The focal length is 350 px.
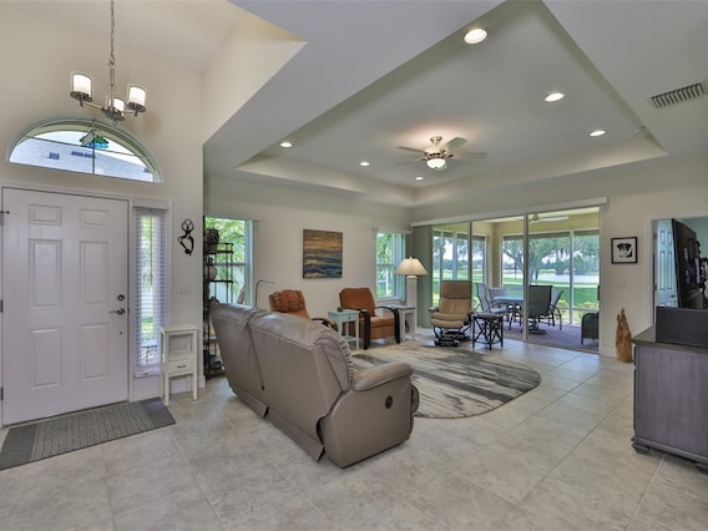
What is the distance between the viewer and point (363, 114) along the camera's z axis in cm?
394

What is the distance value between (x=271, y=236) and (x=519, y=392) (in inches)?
165

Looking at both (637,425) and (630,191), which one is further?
(630,191)

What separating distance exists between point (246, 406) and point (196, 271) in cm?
163

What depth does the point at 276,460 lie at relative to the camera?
8.15 feet

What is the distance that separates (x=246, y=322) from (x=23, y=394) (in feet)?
6.90

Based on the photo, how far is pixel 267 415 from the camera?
313 centimetres

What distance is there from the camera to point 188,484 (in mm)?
2220

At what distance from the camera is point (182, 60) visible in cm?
376

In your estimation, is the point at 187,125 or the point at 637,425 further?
the point at 187,125

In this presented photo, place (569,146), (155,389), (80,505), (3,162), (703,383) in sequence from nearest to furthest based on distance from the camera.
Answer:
(80,505)
(703,383)
(3,162)
(155,389)
(569,146)

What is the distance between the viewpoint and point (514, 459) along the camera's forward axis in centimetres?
252

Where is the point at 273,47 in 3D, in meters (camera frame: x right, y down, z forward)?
(-0.59, -1.59, 2.58)

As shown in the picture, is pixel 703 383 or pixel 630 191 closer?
pixel 703 383

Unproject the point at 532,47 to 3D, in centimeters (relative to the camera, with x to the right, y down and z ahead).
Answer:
(137, -167, 274)

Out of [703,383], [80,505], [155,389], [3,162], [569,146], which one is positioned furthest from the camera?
[569,146]

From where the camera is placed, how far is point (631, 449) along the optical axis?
2667 mm

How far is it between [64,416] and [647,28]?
208 inches

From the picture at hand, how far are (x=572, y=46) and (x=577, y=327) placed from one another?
6.63 meters

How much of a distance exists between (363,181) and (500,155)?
2350 mm

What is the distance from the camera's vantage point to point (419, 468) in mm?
2403

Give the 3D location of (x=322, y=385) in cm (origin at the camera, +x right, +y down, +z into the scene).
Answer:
(-20, 75, 222)

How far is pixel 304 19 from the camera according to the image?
2.02 meters
